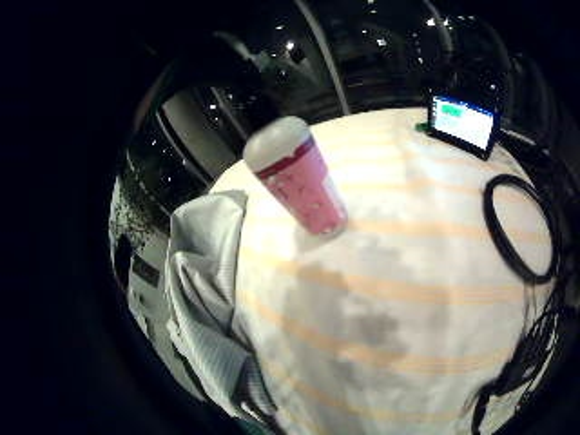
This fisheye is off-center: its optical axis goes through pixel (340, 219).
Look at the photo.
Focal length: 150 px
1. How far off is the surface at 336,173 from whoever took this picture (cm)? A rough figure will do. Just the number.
26
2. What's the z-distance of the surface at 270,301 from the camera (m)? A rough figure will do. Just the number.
0.16
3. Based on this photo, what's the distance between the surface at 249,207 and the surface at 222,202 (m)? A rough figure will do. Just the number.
0.07
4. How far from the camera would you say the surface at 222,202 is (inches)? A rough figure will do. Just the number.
10
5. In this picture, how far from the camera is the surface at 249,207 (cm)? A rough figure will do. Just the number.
31
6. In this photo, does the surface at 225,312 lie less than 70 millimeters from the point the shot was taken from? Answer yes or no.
No.
